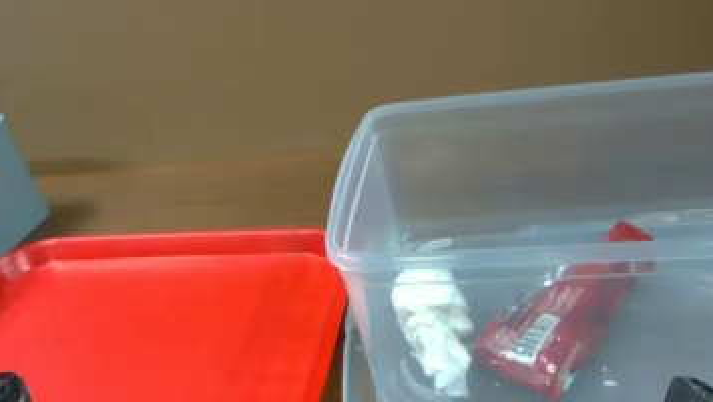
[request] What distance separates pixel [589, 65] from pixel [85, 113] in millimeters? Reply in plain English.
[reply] The distance separating pixel [589, 65] and pixel [85, 113] is roughly 489 mm.
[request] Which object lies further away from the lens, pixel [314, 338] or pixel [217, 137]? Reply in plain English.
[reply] Comparing how far pixel [314, 338] and pixel [217, 137] are from the camera, the farther is pixel [217, 137].
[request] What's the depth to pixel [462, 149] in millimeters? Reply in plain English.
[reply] By my estimate, pixel [462, 149] is 429 mm from the camera.
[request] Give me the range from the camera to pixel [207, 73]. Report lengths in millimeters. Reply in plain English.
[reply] From where the picture was taken, pixel [207, 73] is about 616 mm away.
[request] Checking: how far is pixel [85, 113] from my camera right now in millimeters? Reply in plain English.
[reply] Looking through the camera, pixel [85, 113] is about 654 mm away.
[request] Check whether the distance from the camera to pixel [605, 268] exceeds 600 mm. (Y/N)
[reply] N
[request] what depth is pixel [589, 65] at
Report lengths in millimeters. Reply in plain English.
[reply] The scene depth at pixel [589, 65] is 571 mm.
